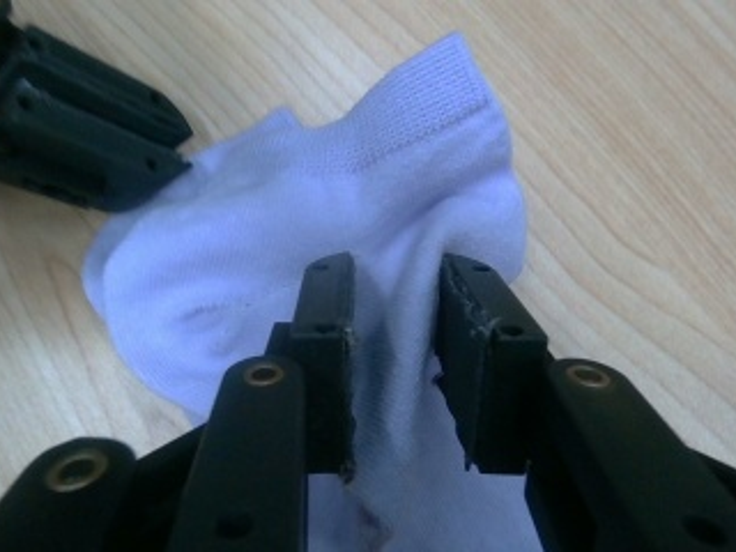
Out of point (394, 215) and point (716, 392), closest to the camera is point (394, 215).
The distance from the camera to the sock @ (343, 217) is 4 inches.
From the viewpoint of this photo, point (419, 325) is 4 inches away.
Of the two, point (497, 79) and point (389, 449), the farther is point (497, 79).
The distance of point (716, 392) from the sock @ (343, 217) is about 4 inches.
